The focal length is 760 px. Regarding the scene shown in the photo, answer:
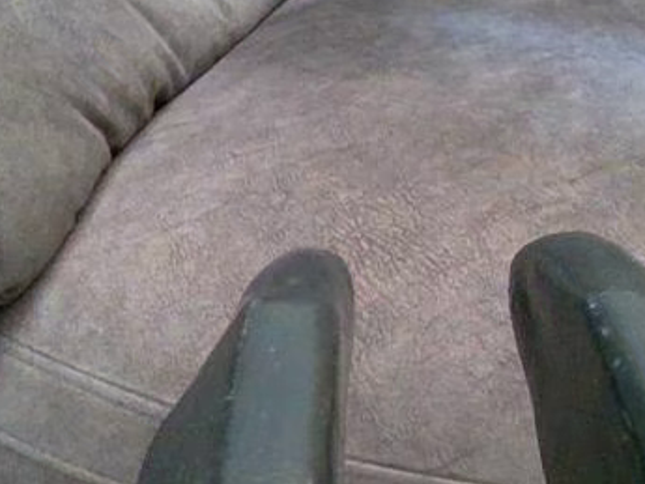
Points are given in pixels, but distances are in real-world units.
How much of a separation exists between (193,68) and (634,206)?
0.281 m

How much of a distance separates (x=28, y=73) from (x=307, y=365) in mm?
316

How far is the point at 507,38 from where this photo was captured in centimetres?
44.9

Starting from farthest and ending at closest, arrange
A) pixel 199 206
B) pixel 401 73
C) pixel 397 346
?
pixel 401 73, pixel 199 206, pixel 397 346

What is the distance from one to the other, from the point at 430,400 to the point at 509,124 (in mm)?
149

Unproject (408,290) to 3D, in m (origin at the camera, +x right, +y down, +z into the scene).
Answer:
(0.034, 0.019, 0.301)

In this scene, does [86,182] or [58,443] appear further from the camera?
[86,182]

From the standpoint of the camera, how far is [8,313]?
12.77 inches

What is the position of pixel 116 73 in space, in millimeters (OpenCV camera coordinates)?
(-105, -86, 397)

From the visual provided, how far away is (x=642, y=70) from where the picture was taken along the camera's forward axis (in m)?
0.399

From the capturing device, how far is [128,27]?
42.2cm

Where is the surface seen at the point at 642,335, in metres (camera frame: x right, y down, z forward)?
(0.028, 0.008, 0.066)

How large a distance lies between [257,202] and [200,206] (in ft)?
0.085

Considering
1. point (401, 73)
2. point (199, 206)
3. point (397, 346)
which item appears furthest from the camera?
point (401, 73)

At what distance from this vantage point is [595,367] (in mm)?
68

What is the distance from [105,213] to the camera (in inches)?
13.87

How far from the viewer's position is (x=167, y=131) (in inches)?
15.84

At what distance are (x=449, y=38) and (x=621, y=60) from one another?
0.325ft

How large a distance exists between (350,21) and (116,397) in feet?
1.022

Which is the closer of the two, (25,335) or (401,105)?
(25,335)

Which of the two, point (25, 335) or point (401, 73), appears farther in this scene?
point (401, 73)

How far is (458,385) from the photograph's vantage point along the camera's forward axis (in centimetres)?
28.2

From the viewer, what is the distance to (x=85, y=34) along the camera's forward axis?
1.267 ft
